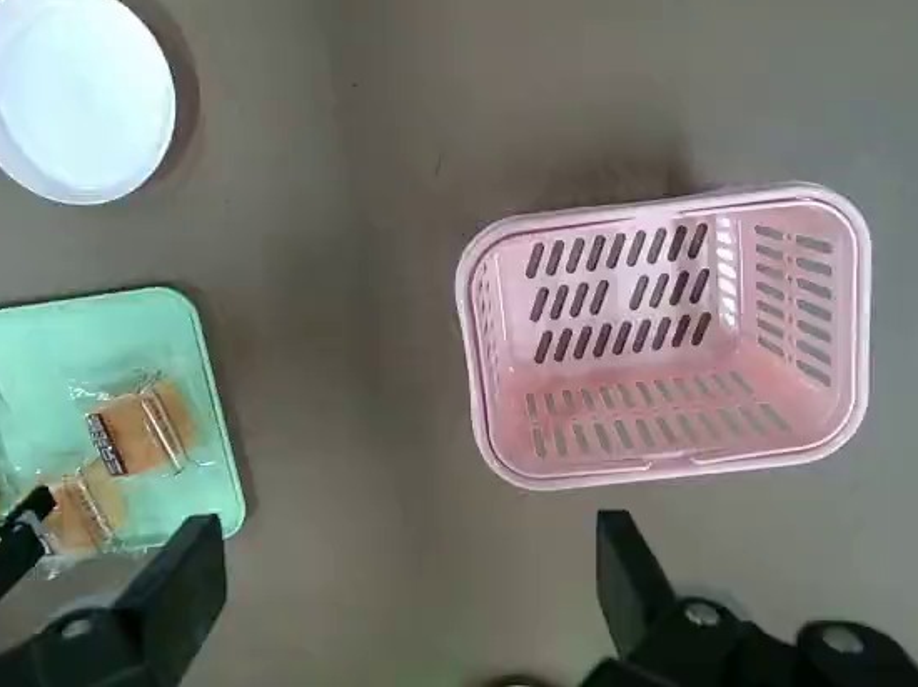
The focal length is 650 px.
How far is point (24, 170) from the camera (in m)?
0.575
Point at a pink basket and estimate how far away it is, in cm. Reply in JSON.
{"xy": [666, 337], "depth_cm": 59.3}
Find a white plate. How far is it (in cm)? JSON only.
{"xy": [69, 87], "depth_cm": 56.2}
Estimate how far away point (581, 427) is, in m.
0.527
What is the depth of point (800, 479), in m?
0.620
